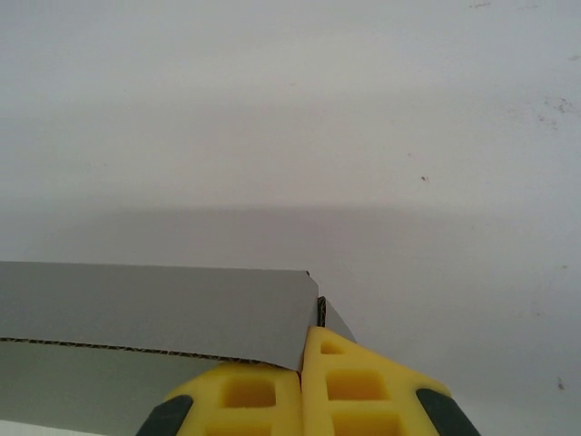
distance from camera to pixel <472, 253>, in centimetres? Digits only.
19.6
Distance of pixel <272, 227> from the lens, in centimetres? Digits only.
23.0
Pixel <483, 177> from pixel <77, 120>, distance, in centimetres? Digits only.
33.8
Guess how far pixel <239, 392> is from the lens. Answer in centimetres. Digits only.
7.2
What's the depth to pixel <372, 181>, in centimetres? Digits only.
22.9
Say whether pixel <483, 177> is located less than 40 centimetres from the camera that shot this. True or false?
True
